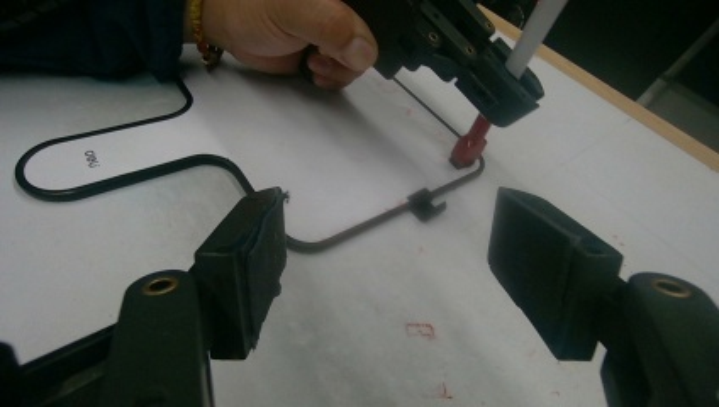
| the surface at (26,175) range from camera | 17.5 cm |
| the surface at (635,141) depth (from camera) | 33.7 cm |
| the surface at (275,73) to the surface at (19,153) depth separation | 8.5 cm |
